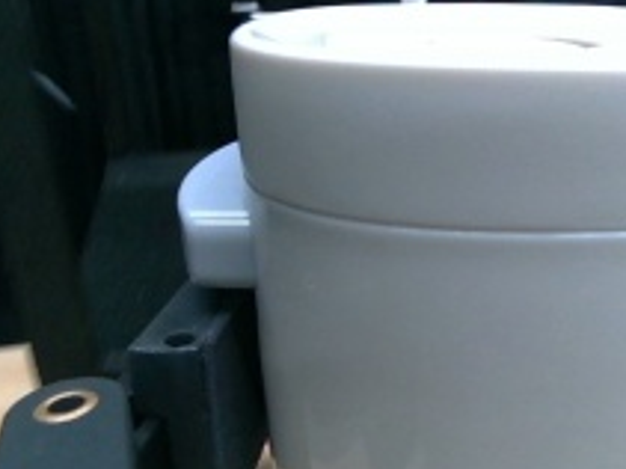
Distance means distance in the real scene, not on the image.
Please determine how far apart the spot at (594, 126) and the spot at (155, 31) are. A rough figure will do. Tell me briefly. 187 cm
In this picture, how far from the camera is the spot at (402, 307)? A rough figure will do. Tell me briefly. About 6 cm.
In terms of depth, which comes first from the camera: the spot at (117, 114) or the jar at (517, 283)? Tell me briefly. The jar at (517, 283) is closer.
